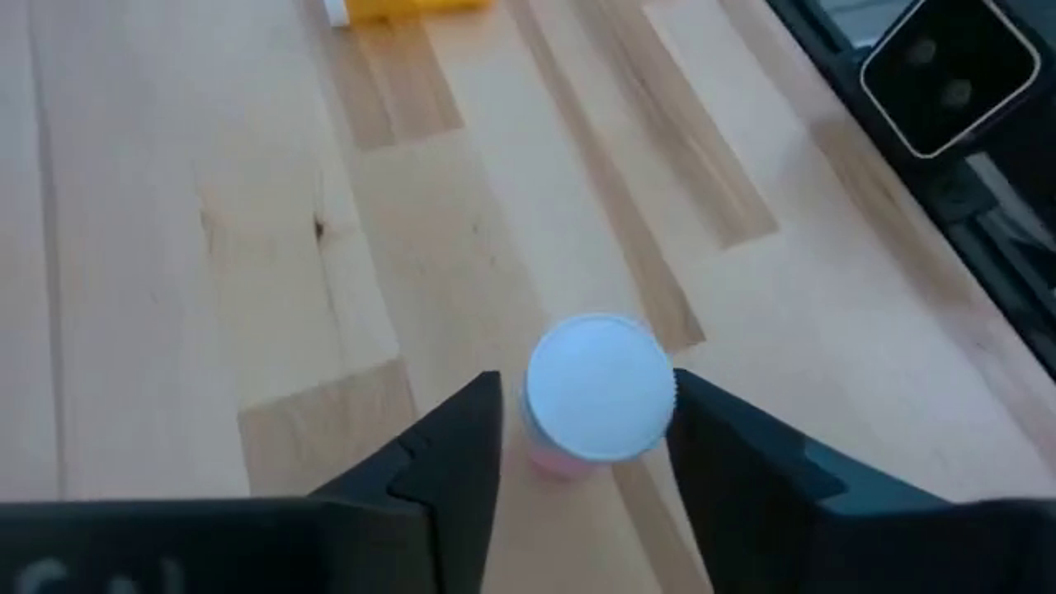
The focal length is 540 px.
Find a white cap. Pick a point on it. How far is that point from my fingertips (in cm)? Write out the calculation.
Where the fingertips would meet: pixel (583, 395), depth: about 11.0 cm
White cap: pixel (599, 378), depth: about 9.3 cm
Ahead = object depth - fingertip depth = 9.3 - 11.0 = -1.7 cm
Right of the fingertips: about 0.1 cm
Down from the fingertips: about -0.6 cm
Distance = sqrt(ahead^2 + right^2 + down^2) = sqrt((-1.7)^2 + 0.1^2 + (-0.6)^2) = 1.8 cm
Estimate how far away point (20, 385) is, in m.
0.144
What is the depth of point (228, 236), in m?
0.166
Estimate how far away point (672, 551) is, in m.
0.140
